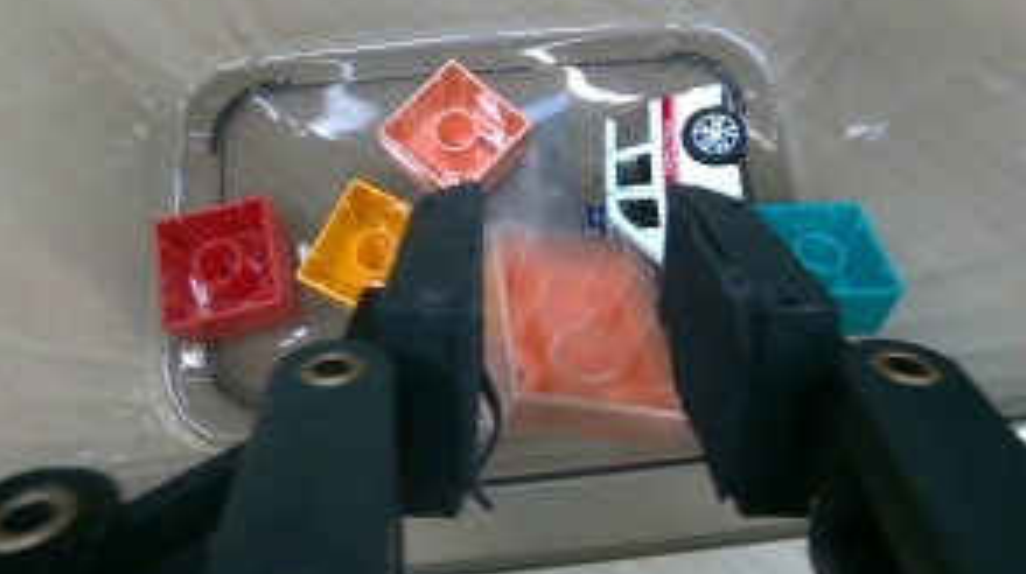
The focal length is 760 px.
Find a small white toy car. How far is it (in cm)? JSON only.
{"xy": [670, 152], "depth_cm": 20.2}
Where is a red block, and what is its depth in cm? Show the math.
Pixel: (225, 267)
Edge pixels: (207, 208), (238, 334)
Size in pixels = √((238 - 207)² + (334 - 208)²) = 130 px
Real size ≈ 3.5 cm
Depth = focal length · real size / size in pixels = 760 · 3.5 / 130 = 20.5 cm
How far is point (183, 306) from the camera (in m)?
0.203
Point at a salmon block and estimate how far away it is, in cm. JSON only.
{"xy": [456, 127], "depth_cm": 22.2}
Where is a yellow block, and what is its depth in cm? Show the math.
Pixel: (355, 239)
Edge pixels: (327, 296), (389, 194)
Size in pixels = √((389 - 327)² + (296 - 194)²) = 119 px
Real size ≈ 3.2 cm
Depth = focal length · real size / size in pixels = 760 · 3.2 / 119 = 20.4 cm
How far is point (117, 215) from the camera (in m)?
0.234
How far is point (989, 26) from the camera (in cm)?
26.6
